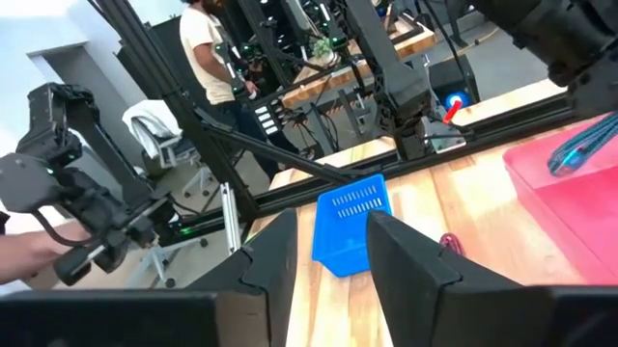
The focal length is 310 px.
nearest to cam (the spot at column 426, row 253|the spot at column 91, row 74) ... the spot at column 426, row 253
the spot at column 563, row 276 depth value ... 304 mm
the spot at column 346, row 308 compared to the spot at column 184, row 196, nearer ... the spot at column 346, row 308
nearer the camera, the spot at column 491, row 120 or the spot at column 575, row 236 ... the spot at column 575, row 236
